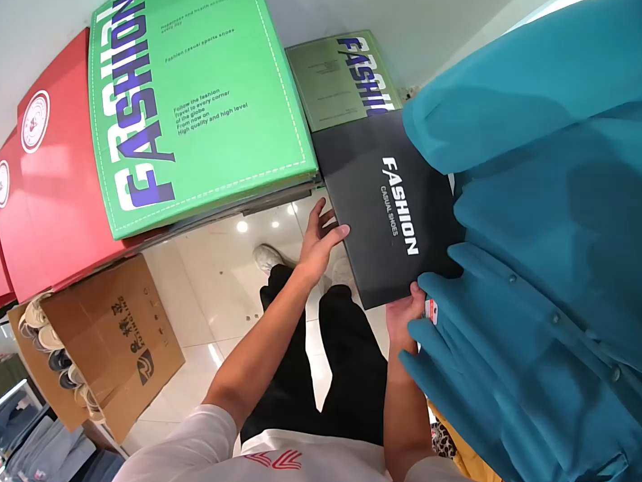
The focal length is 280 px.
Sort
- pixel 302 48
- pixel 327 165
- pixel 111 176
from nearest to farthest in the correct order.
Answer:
1. pixel 111 176
2. pixel 327 165
3. pixel 302 48

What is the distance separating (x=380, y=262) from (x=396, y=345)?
6.84 inches

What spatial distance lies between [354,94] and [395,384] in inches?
22.89

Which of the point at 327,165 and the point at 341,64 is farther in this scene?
the point at 341,64

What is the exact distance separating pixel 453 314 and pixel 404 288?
0.139m

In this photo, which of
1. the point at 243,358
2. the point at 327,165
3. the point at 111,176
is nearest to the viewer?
the point at 111,176

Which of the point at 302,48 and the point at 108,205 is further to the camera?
the point at 302,48

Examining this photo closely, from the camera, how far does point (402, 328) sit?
505 millimetres

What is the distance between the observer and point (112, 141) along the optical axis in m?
0.204

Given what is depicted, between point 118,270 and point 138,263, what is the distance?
0.558 ft

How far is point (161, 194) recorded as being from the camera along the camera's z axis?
214 mm

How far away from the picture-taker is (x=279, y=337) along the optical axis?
0.424 meters

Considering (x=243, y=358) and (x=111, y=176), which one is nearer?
(x=111, y=176)

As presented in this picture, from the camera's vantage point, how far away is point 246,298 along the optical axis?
4.231 ft

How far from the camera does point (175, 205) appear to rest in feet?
0.702

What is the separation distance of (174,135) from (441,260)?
0.458 m

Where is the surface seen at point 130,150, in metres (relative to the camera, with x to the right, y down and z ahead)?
(-0.179, -0.088, 0.207)

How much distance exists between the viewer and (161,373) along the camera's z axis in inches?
43.13

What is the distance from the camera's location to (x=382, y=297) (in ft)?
1.608

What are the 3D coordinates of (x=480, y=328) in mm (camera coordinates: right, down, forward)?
(206, 109, 300)

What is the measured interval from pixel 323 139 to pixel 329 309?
72.4cm

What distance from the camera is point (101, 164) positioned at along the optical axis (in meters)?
0.207

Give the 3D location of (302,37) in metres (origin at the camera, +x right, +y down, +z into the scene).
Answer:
(-0.035, -0.466, 0.510)
